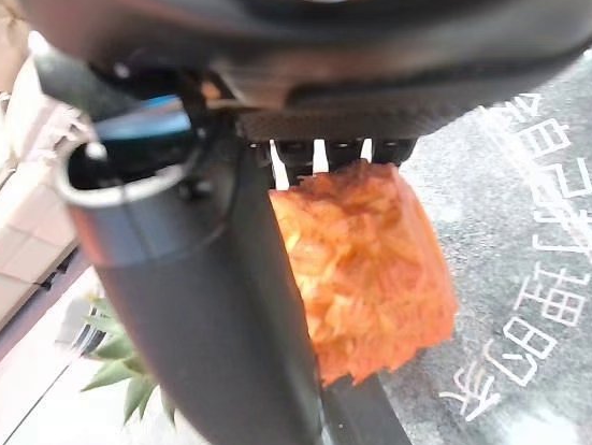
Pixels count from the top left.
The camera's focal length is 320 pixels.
Q1. Quick one: how much further out is pixel (326,252) than pixel (266,307)?
A1. 1.7 in.

Q2. Tell me the distance between pixel (568,9) and pixel (257,331).
A2. 2.5 in.

Q3. Nearer to camera: pixel (279,398), or pixel (568,9)?
A3. Pixel (568,9).

Q4. please estimate depth for pixel (257,331)
A4. 2.2 in.

Q5. Does the gap between the lens and pixel (189,262) exceed 4 in?
A5. No.

Q6. Quick one: depth of pixel (214,393)?
A6. 2.3 in.

Q7. Could you tell me how far apart pixel (189,262) and pixel (279,398) really are?
A7. 1.4 in.

